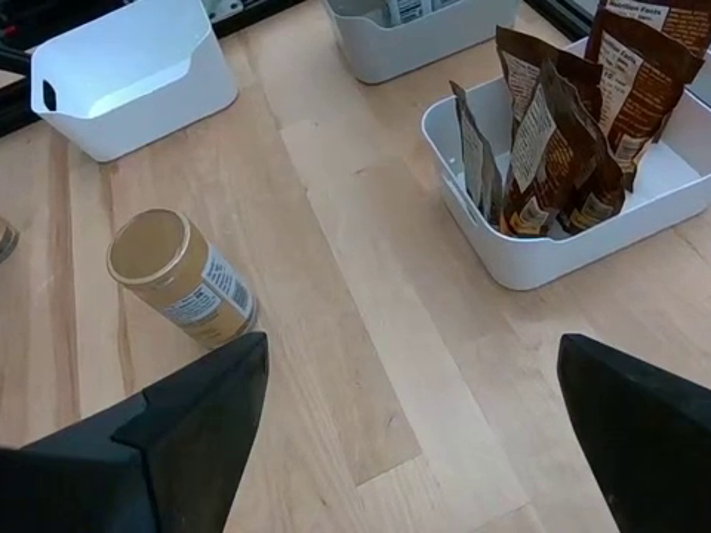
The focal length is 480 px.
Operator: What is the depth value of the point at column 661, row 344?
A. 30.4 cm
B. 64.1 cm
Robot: A
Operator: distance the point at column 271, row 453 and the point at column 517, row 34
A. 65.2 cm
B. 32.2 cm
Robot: B
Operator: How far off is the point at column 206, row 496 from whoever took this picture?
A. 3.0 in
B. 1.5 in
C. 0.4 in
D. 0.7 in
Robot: A
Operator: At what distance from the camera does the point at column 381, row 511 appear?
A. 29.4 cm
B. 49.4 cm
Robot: A
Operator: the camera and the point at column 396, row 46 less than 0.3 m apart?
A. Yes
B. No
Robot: B
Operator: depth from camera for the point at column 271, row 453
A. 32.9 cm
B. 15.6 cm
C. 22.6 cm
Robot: A
